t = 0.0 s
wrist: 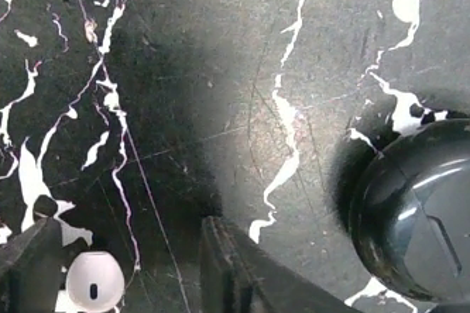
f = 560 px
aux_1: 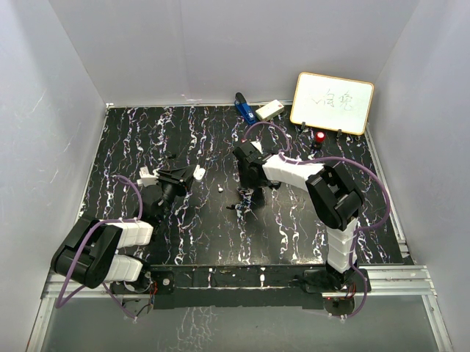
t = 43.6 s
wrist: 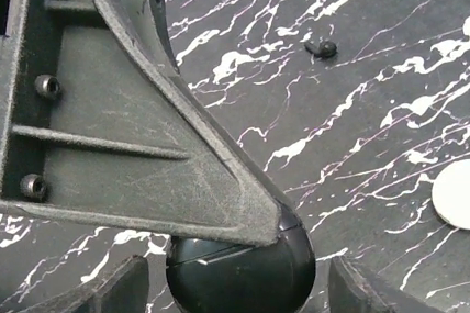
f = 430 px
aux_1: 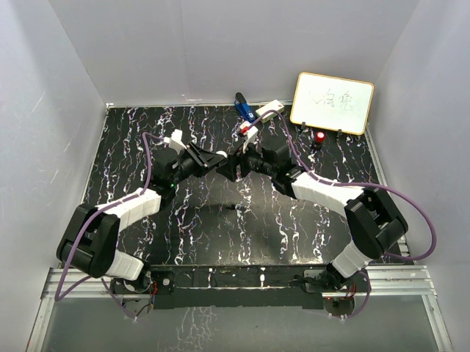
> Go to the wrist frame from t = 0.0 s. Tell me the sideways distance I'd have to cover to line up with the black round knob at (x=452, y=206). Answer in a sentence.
The lateral move that lines the hand up with the black round knob at (x=452, y=206) is 3.0 inches right.
